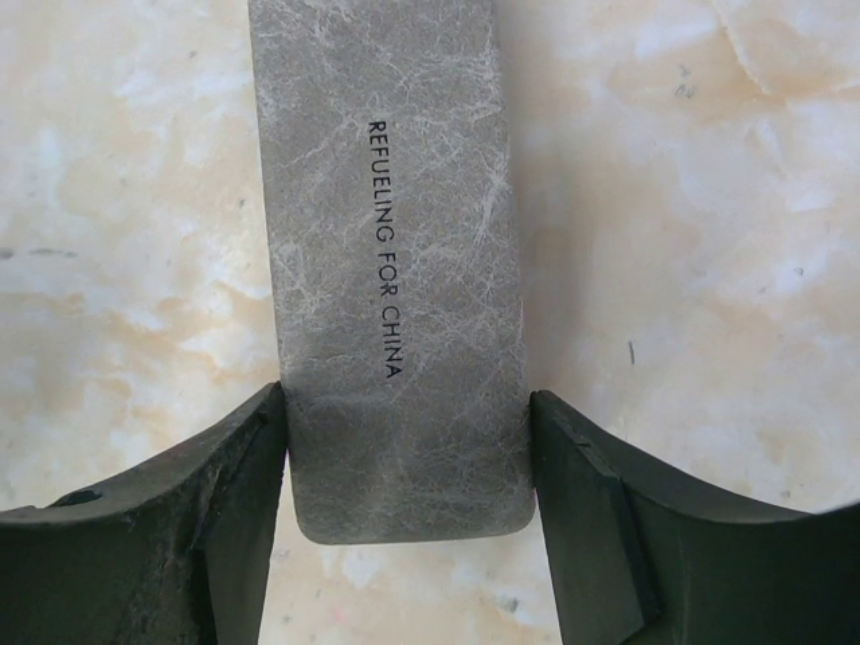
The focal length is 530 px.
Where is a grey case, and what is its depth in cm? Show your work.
Position in the image: (383, 137)
Edge pixels: (272, 276), (516, 256)
Size in pixels = sqrt((516 - 272)**2 + (276 - 256)**2) = 245 px
Real size ~ 6.3 cm
Depth = focal length * real size / size in pixels = 530 * 6.3 / 245 = 13.6 cm
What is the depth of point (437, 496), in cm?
13.6
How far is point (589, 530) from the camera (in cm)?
9.5
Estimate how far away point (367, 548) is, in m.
0.188
